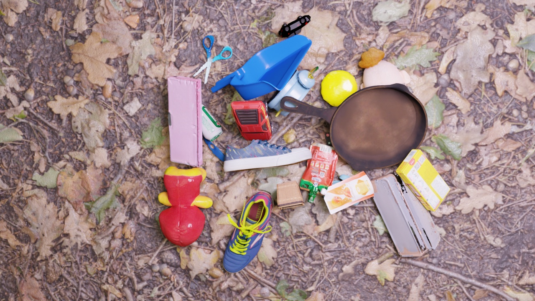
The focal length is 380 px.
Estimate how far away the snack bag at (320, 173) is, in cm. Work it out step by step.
Edge pixels: (327, 145), (310, 202)
Physical size ~ 15.4 cm
Size in pixels = sqrt((327 - 310)**2 + (202 - 145)**2) = 59 px
Distance from the camera = focal length * physical size / size in pixels = 380 * 15.4 / 59 = 99.2 cm
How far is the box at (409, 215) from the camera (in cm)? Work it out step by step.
Edge pixels: (386, 175), (423, 254)
Physical size ~ 22.2 cm
Size in pixels = sqrt((423 - 386)**2 + (254 - 175)**2) = 87 px
Distance from the camera = focal length * physical size / size in pixels = 380 * 22.2 / 87 = 97.0 cm
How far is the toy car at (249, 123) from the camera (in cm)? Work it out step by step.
Edge pixels: (231, 103), (271, 138)
Physical size ~ 13.1 cm
Size in pixels = sqrt((271 - 231)**2 + (138 - 103)**2) = 53 px
Distance from the camera = focal length * physical size / size in pixels = 380 * 13.1 / 53 = 93.9 cm
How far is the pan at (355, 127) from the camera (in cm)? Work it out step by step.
Edge pixels: (280, 108), (411, 93)
Physical size ~ 31.9 cm
Size in pixels = sqrt((411 - 280)**2 + (108 - 93)**2) = 132 px
Distance from the camera = focal length * physical size / size in pixels = 380 * 31.9 / 132 = 91.8 cm
